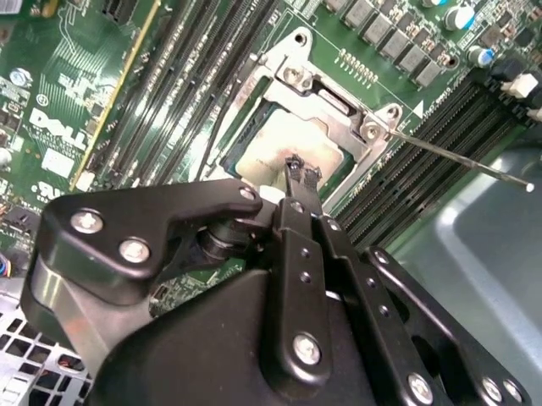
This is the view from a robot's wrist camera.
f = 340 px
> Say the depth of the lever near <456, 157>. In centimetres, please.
Close to 12.0 cm.
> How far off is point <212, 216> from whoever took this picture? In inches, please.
Point <212, 216> sits about 3.9 in away.
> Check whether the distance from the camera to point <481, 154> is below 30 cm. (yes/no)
yes
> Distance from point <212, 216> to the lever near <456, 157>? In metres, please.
approx 0.089 m
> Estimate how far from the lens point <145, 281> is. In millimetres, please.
Roughly 67 mm from the viewpoint.
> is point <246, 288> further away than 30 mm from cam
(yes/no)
yes
